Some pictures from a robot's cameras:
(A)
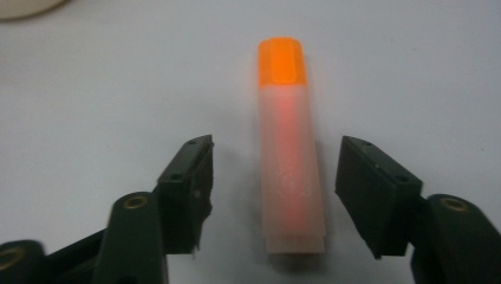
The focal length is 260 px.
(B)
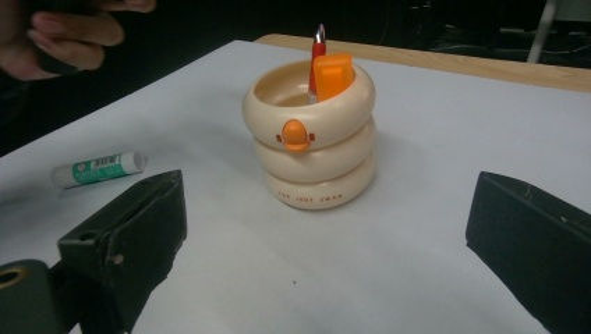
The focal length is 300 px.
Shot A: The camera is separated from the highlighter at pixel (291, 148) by 120mm.
